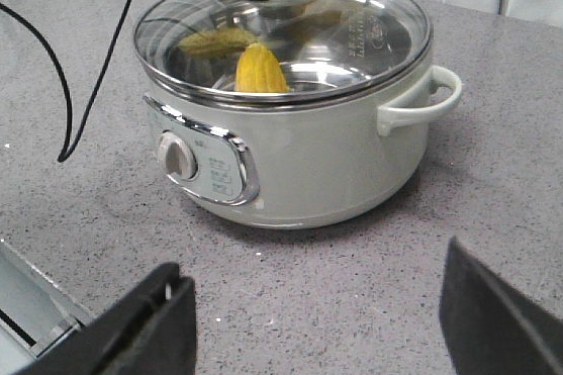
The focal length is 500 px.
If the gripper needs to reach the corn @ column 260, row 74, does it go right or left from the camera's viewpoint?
left
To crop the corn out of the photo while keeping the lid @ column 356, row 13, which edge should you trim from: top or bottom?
bottom
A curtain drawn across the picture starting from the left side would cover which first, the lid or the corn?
the corn
